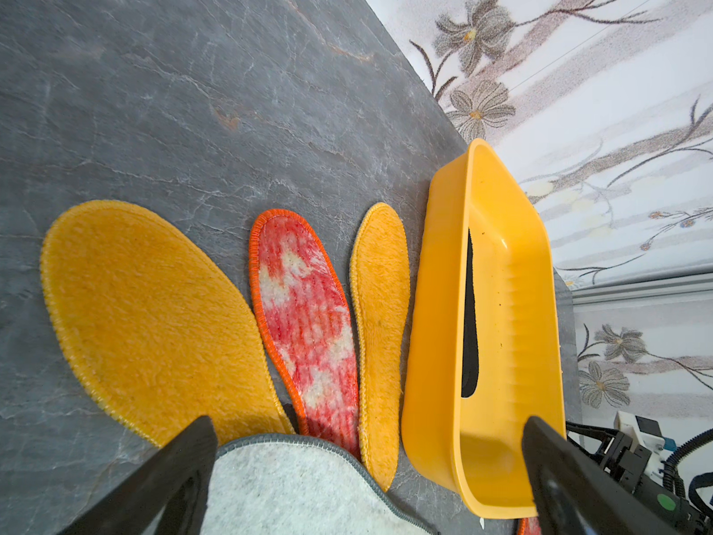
Prompt: Does the spot at (560, 98) fall at a range of less than 200 millimeters from the camera? Answer yes or no.
Response: no

Prompt: Next, the distance between the spot at (497, 19) and the spot at (691, 109). [millimetres]
Response: It's about 306 millimeters.

Prompt: Find the distance between the spot at (476, 119) and the camera. [millimetres]
Response: Maybe 478 millimeters.

Prompt: How far are the spot at (559, 375) and the spot at (41, 426) from each other, in millimetres?
Response: 459 millimeters or so.

Prompt: Estimate depth: the spot at (497, 19). [millimetres]
Response: Looks like 370 millimeters.

Prompt: depth of the spot at (41, 426)
[millimetres]
Response: It's roughly 136 millimeters from the lens.

Prompt: Checking: how far is the spot at (559, 375) from my camera right now, in millimetres?
Response: It's about 367 millimeters away.

Prompt: From the camera's point of view, is the spot at (691, 109) or the spot at (424, 344) farther away?
Response: The spot at (691, 109) is farther.

